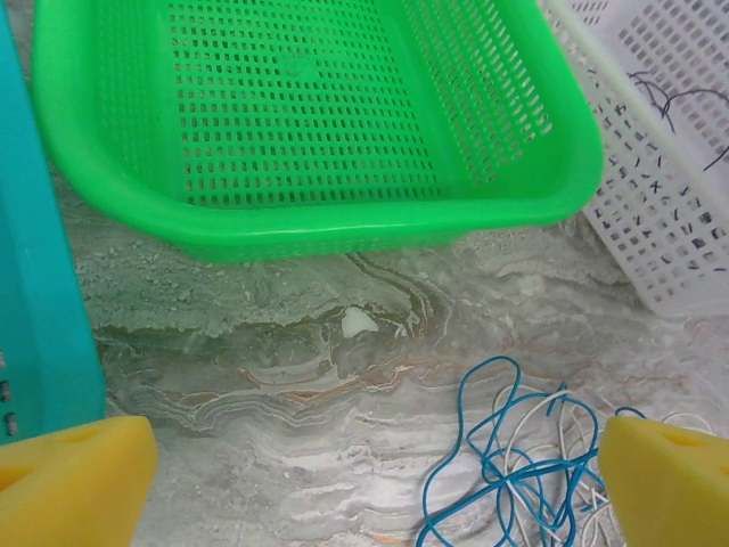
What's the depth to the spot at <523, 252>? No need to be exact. Estimated at 32 centimetres.
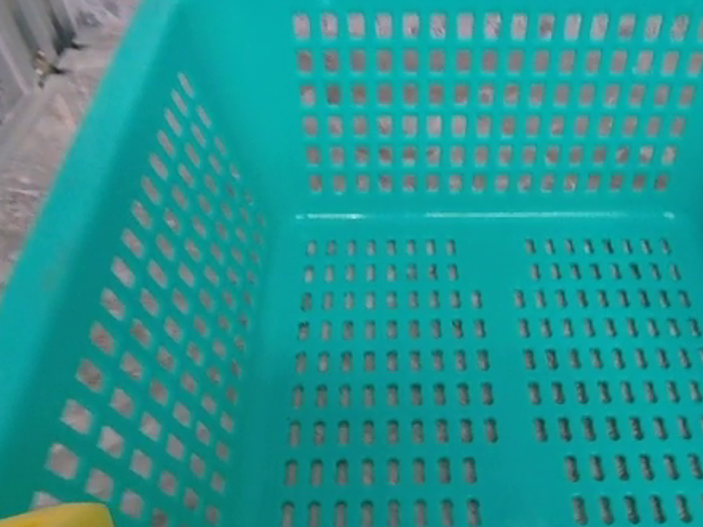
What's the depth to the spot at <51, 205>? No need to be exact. Estimated at 16 centimetres.
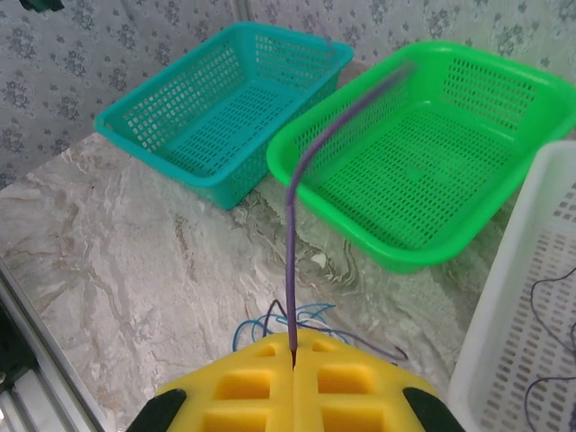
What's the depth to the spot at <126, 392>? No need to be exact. Estimated at 38 centimetres.
